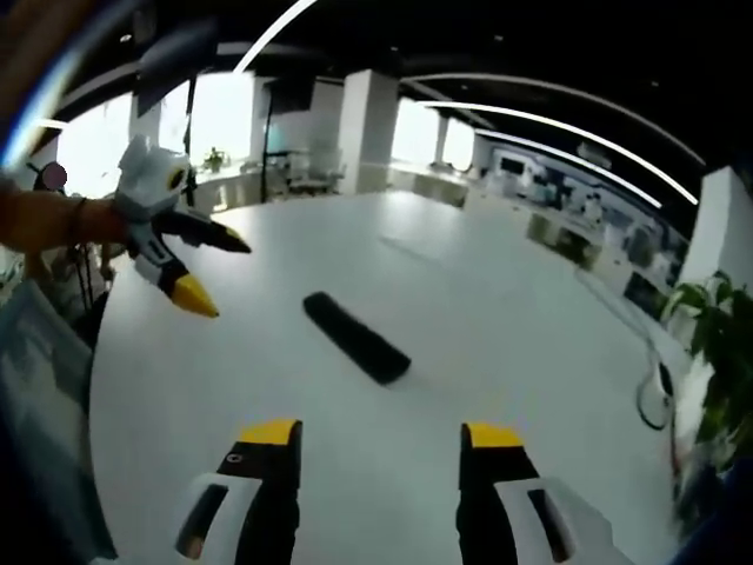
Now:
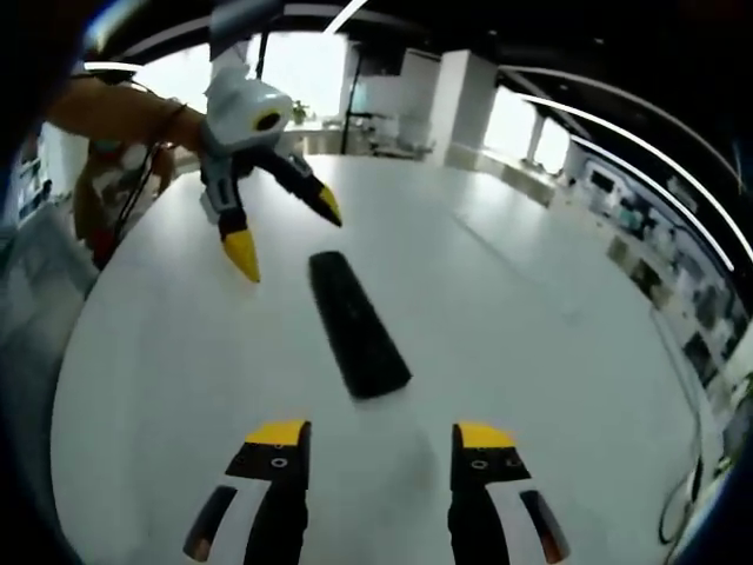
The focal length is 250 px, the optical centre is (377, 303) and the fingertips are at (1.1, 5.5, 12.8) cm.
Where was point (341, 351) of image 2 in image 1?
[355, 357]
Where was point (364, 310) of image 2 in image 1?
[358, 324]
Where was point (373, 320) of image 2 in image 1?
[368, 331]
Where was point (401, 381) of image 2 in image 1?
[405, 366]
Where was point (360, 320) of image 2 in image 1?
[360, 330]
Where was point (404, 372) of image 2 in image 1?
[404, 359]
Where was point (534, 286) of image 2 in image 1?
[467, 279]
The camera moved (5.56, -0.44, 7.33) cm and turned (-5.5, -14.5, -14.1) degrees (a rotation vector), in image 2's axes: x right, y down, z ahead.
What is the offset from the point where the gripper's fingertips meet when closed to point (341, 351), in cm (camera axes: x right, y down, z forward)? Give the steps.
Match in image 1: (355, 357)
Lens distortion: small
Without the rotation = (355, 357) rotated by (5.5, 14.5, 14.1) degrees = (408, 333)
Shift in x = 408 - 341 = 67 px
Pixels from centre = 408 - 377 = 31 px
Depth = (focal length * move right - pixels from centre * move ahead) / shift = (250 * 5.56 - 31 * 7.33) / 67 = (1390 - 227.23) / 67 = 1162.77 / 67 = 17.4 cm
Right of the camera = (x - centre x) * depth / focal length = (341 - 377) * 17.4 / 250 = -2.5 cm
Down from the camera = (y - centre y) * depth / focal length = (351 - 303) * 17.4 / 250 = 3.3 cm
From the fingertips = (right, down, depth) - fingertips = (-2.5, 3.3, 17.4) - (1.1, 5.5, 12.8) = (-3.6, -2.2, 4.6) cm
Between the fingers? no
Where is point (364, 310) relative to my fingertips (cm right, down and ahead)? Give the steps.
Match in image 1: (358, 324)
Lens distortion: small
Without the rotation = (358, 324) rotated by (5.5, 14.5, 14.1) degrees = (419, 303)
Shift in x = 419 - 364 = 55 px
Pixels from centre = 419 - 377 = 42 px
Depth = (focal length * move right - pixels from centre * move ahead) / shift = (250 * 5.56 - 42 * 7.33) / 55 = (1390 - 307.86) / 55 = 1082.14 / 55 = 19.7 cm
Right of the camera = (x - centre x) * depth / focal length = (364 - 377) * 19.7 / 250 = -1.0 cm
Down from the camera = (y - centre y) * depth / focal length = (310 - 303) * 19.7 / 250 = 0.6 cm
From the fingertips = (right, down, depth) - fingertips = (-1.0, 0.6, 19.7) - (1.1, 5.5, 12.8) = (-2.1, -4.9, 6.9) cm
Between the fingers? no
